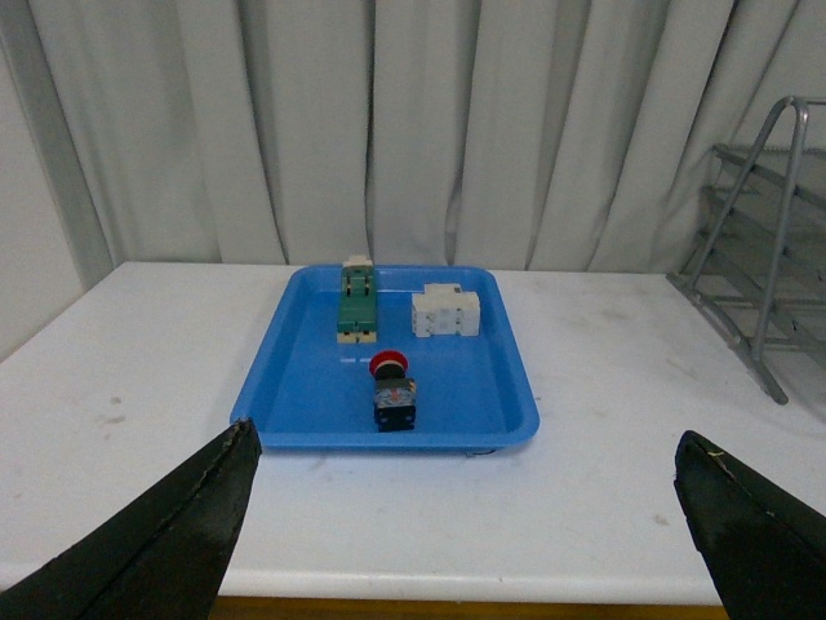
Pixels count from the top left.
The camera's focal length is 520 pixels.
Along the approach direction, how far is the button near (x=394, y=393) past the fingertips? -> Estimated 0.292 metres.
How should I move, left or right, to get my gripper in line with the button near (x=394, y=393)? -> Easy: left.
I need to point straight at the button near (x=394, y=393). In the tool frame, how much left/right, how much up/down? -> Move the gripper 0.025 metres to the left and 0.223 metres down.
